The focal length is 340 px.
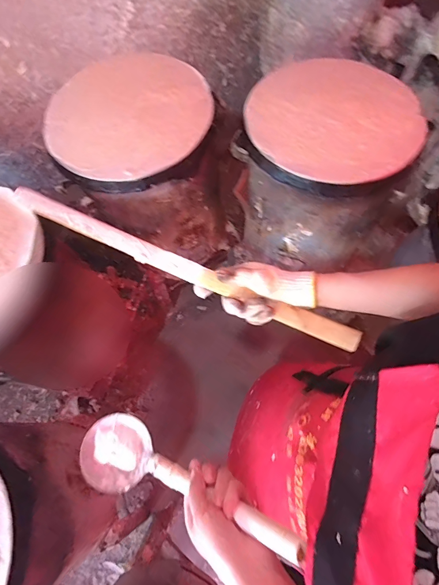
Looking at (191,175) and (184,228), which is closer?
(191,175)

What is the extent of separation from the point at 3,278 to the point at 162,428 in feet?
3.025

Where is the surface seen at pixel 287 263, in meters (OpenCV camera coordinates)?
(0.200, -0.083, 1.005)

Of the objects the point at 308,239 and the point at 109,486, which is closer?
the point at 109,486

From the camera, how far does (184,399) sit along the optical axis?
1.397 meters

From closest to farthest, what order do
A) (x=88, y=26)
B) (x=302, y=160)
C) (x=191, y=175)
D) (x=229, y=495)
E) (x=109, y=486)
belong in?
(x=229, y=495), (x=109, y=486), (x=302, y=160), (x=191, y=175), (x=88, y=26)

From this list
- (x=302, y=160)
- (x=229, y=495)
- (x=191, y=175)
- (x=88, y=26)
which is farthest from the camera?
(x=88, y=26)

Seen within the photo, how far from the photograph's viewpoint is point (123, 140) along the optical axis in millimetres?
742

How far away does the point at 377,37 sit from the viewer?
102.6 cm

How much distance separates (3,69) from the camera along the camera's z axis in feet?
3.684

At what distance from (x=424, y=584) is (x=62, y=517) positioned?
68.2 cm

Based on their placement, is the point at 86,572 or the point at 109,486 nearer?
the point at 109,486

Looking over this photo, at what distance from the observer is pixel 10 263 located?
24.98 inches

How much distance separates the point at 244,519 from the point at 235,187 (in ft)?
4.958

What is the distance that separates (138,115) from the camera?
769 mm

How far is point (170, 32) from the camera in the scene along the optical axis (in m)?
1.200

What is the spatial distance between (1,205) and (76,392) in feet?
2.013

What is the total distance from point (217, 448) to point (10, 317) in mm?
979

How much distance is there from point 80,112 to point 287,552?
861 mm

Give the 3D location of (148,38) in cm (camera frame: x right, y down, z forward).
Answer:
(-24.5, -88.1, 119.2)

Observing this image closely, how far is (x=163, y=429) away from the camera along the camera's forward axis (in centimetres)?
133.2

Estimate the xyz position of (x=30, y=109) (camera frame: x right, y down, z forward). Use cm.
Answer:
(-69.6, -67.3, 126.4)

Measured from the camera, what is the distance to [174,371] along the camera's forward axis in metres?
1.429
